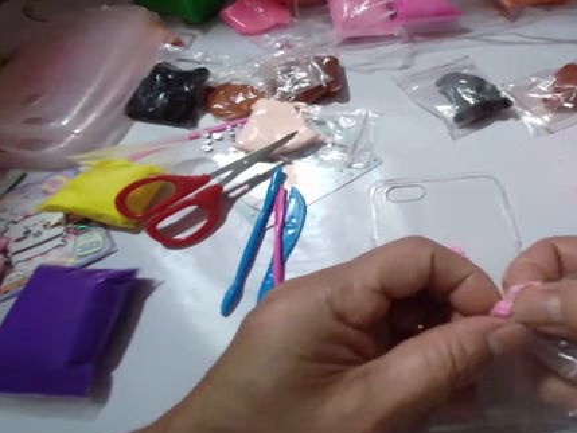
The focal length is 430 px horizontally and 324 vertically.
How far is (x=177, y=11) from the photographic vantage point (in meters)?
0.359

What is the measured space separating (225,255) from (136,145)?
0.407 ft

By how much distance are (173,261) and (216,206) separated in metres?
0.042

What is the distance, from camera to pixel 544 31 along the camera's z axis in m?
0.270

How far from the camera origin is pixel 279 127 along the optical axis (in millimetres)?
271

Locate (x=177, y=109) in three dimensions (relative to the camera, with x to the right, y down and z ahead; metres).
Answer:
(-0.069, -0.094, 0.309)

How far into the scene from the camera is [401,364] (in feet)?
0.397

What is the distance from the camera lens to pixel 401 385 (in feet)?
0.382

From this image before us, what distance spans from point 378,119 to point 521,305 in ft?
0.626

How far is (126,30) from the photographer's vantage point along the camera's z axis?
1.116 feet

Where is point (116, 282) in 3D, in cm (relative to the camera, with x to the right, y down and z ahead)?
(-7.5, 3.9, 24.7)

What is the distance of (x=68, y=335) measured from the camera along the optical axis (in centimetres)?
23.7

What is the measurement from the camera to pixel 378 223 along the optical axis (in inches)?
9.19

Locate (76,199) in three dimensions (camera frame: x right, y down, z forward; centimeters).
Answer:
(-10.8, -1.5, 28.0)

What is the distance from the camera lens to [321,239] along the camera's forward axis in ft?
0.789

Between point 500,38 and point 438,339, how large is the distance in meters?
0.300
